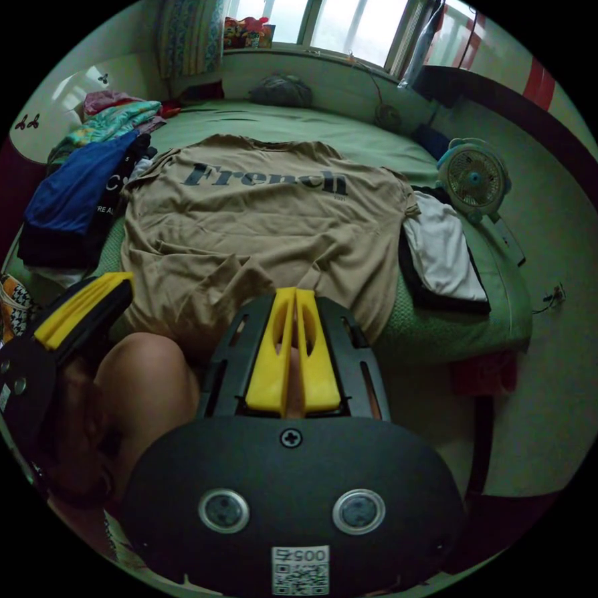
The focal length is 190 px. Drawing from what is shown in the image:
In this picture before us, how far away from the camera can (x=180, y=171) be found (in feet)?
1.10

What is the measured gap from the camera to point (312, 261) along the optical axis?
0.29 metres

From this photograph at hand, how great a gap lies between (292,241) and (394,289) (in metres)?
0.19

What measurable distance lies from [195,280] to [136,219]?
0.719 feet

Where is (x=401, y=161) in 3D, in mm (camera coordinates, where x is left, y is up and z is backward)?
(-437, 586, -605)

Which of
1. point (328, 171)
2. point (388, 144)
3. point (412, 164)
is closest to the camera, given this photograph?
point (328, 171)

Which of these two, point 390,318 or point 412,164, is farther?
point 412,164

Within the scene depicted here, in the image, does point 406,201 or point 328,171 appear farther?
point 328,171

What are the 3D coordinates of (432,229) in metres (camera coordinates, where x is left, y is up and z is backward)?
(-0.296, 0.153, -0.338)

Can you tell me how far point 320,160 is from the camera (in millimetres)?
446

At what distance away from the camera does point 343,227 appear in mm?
339

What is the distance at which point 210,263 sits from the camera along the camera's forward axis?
0.26m

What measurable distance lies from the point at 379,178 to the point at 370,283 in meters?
0.30

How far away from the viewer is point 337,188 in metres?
0.38

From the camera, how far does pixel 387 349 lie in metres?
0.29

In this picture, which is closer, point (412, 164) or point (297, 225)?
point (297, 225)

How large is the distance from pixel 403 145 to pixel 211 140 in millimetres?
1061

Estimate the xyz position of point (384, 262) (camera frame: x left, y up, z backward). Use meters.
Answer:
(-0.146, 0.062, -0.299)

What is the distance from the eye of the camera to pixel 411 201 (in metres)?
0.34

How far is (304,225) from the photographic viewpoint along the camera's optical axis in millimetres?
332

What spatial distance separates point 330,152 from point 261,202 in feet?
1.05

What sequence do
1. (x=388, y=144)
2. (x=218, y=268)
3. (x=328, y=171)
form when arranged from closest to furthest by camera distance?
(x=218, y=268)
(x=328, y=171)
(x=388, y=144)

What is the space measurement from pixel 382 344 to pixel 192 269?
32.2cm
